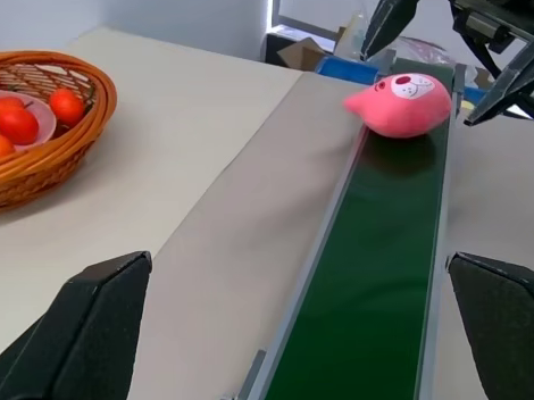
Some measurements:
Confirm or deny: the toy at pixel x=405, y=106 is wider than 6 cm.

yes

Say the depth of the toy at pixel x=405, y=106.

around 40.8 cm

